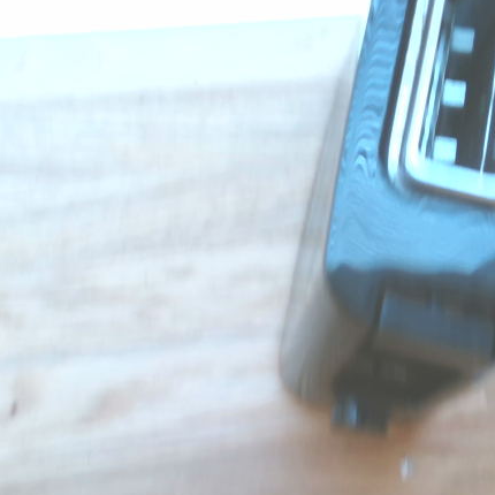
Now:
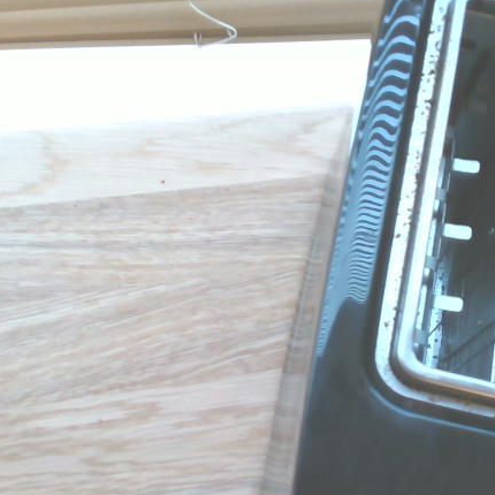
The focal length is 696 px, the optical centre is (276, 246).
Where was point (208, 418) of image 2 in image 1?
[237, 281]
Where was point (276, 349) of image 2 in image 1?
[294, 227]
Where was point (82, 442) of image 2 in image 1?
[130, 297]
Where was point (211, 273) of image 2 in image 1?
[238, 161]
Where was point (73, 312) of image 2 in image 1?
[119, 190]
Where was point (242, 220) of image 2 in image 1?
[265, 116]
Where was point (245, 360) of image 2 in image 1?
[269, 235]
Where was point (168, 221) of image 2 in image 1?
[200, 115]
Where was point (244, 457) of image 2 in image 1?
[268, 313]
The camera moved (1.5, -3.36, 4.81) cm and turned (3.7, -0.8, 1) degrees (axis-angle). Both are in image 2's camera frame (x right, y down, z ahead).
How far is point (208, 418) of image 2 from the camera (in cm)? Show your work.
Match in image 1: (237, 281)
Lens distortion: small
Without the rotation = (237, 281) rotated by (-3.7, 0.8, -1) degrees = (248, 327)
Disparity in y = 327 − 418 = -91 px
Pixels from centre = 327 − 246 = 81 px
Depth = (focal length × move down − pixels from centre × move ahead) ÷ disparity = (696 × (-3.36) − 81 × 4.81) ÷ (-91) = (-2338.56 − 389.61) ÷ (-91) = -2728.17 ÷ (-91) = 30.0 cm
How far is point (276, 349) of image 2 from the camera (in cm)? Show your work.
Match in image 1: (294, 227)
Lens distortion: small
Without the rotation = (294, 227) rotated by (-3.7, 0.8, -1) degrees = (304, 272)
Disparity in y = 272 − 349 = -77 px
Pixels from centre = 272 − 246 = 26 px
Depth = (focal length × move down − pixels from centre × move ahead) ÷ disparity = (696 × (-3.36) − 26 × 4.81) ÷ (-77) = (-2338.56 − 125.06) ÷ (-77) = -2463.62 ÷ (-77) = 32.0 cm
